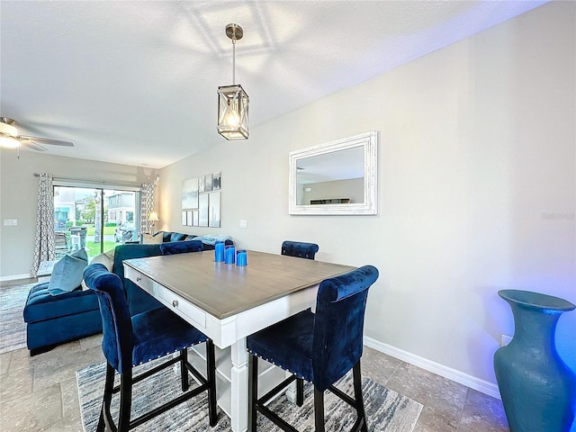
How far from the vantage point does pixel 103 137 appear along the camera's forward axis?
4.13 meters

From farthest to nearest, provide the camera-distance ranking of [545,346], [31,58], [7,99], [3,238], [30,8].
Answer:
1. [3,238]
2. [7,99]
3. [31,58]
4. [30,8]
5. [545,346]

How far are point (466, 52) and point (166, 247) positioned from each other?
3.16 meters

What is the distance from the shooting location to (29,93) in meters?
2.62

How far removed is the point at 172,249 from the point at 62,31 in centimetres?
193

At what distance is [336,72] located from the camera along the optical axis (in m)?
2.27

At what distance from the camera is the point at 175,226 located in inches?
237

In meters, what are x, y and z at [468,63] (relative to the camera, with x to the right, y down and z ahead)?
(1.40, -1.19, 1.83)

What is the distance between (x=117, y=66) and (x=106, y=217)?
514 cm

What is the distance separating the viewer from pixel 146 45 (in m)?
1.92

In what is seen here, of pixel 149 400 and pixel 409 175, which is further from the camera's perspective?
pixel 409 175

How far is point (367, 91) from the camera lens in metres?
2.39

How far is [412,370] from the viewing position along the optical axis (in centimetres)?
199

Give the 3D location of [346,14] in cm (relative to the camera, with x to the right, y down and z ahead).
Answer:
(40, -139, 162)

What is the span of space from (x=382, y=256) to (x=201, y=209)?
3892mm

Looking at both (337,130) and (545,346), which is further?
(337,130)

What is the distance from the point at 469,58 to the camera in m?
1.82

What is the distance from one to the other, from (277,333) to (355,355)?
0.42 metres

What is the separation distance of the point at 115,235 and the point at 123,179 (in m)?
1.52

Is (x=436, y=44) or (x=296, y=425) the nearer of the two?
(x=296, y=425)

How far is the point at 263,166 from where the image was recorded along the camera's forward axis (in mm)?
3529

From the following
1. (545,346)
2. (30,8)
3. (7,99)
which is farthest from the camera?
(7,99)

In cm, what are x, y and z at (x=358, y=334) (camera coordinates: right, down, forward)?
(38, 63, 125)
